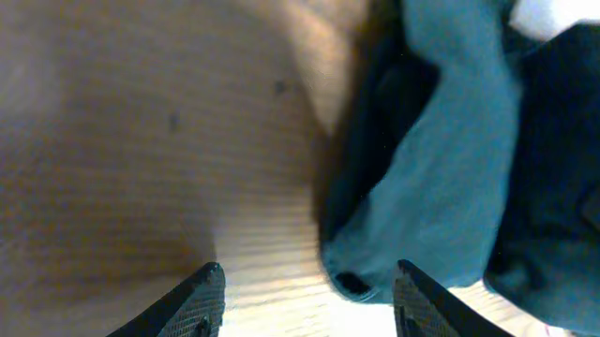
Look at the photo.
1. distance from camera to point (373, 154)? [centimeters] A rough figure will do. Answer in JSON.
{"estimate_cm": 14}
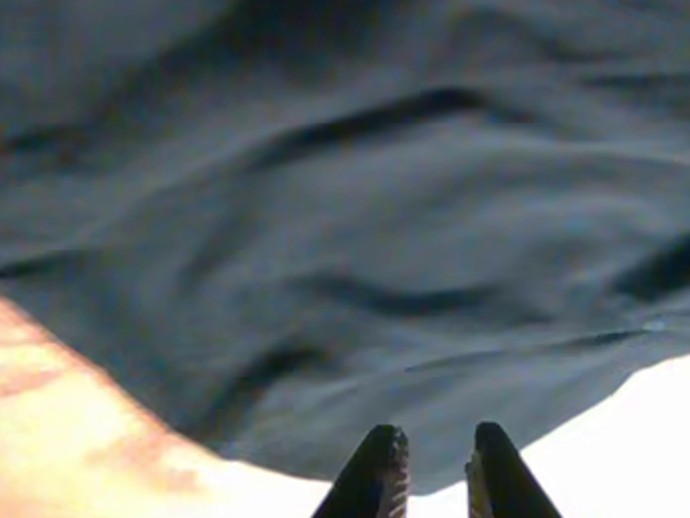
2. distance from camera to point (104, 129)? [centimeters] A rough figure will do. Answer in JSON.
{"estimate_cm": 16}
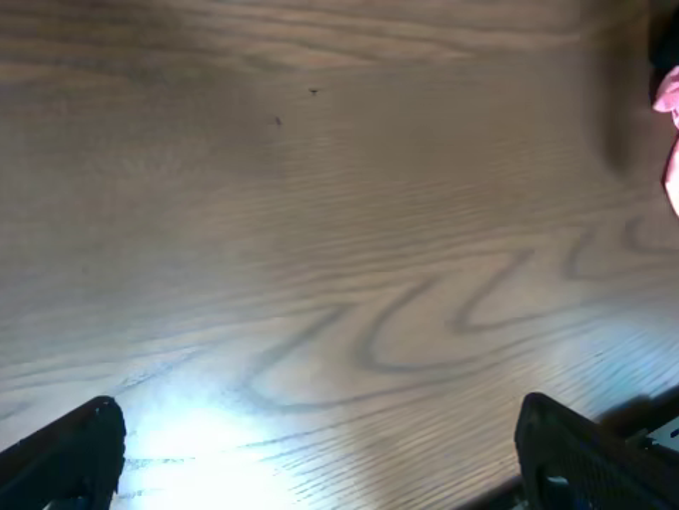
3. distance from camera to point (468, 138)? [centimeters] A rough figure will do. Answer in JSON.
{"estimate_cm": 41}
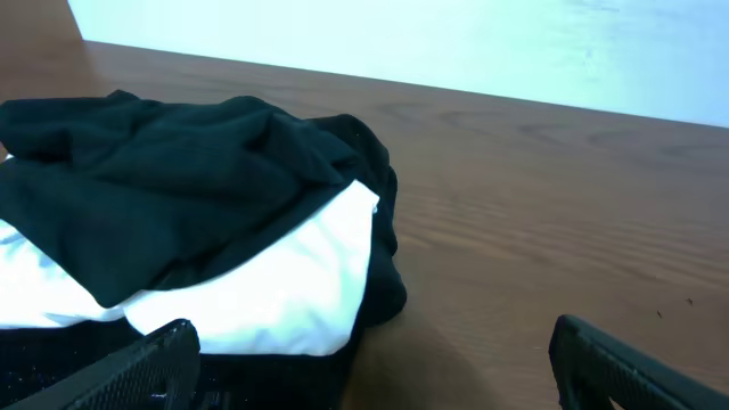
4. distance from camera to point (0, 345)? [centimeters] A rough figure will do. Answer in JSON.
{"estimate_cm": 17}
